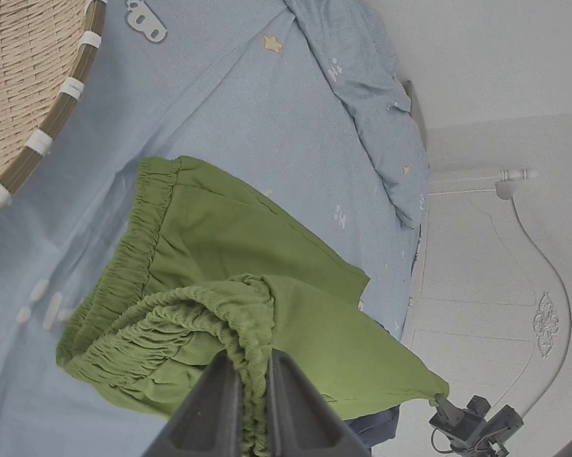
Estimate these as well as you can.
Query: How far would I have to move to get from the point at 442,304 to the point at 392,76 in a straight line? [cm]
Result: about 84.9 cm
Query: Would you say the point at 279,21 sits under 50 cm away from the camera? Answer yes or no.
Result: yes
Query: Which lies at a shorter distance from the camera: the point at 132,57 or the point at 480,171?
Result: the point at 132,57
Query: Let me know the depth of the point at 442,304. [cm]
Result: about 94.4 cm
Query: Could you estimate how far the point at 422,346 is from the camera? [cm]
Result: about 89.7 cm
Query: What's the z-distance of the point at 392,76 from the camera? [cm]
Result: about 60.5 cm
Query: How far is the point at 489,209 from me, looking through this camera? [cm]
Result: about 102.6 cm
